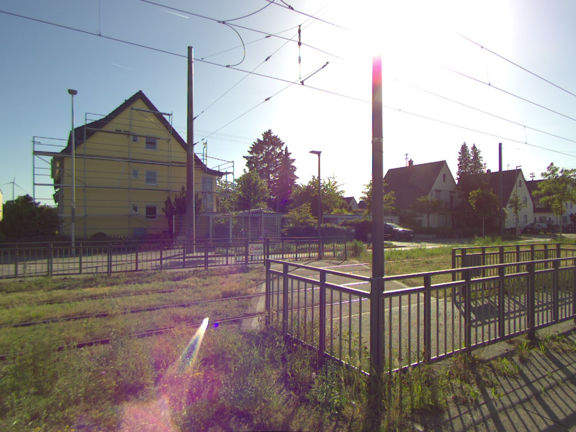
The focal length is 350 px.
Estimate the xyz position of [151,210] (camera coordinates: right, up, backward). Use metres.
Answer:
(-12.23, 0.46, -31.16)

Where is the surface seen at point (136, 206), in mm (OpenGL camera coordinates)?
(-12211, 753, -27956)

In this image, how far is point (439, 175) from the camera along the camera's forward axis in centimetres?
4677

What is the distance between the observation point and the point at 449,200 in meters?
46.1

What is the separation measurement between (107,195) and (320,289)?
23.7 meters

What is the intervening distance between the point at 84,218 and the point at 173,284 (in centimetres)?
2104

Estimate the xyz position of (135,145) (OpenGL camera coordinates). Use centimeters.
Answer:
(-1222, 541, -2786)

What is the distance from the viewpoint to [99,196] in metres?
26.4

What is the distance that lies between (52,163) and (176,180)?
937 centimetres

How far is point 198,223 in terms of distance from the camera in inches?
1211

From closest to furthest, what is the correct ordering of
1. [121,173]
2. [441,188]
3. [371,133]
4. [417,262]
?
1. [371,133]
2. [417,262]
3. [121,173]
4. [441,188]

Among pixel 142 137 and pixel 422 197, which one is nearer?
pixel 142 137

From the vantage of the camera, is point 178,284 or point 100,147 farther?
point 100,147

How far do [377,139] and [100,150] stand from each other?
2786 centimetres

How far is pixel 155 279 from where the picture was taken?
32.1ft

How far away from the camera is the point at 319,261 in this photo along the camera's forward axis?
13.6m

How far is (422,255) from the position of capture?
1608 centimetres

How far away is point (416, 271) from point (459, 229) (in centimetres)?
3329

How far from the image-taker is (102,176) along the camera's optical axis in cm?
2651

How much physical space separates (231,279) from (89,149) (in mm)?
22222

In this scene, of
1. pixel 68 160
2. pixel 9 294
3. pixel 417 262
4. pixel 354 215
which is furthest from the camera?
pixel 354 215

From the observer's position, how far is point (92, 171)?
1027 inches

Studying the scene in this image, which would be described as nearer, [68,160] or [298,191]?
[68,160]
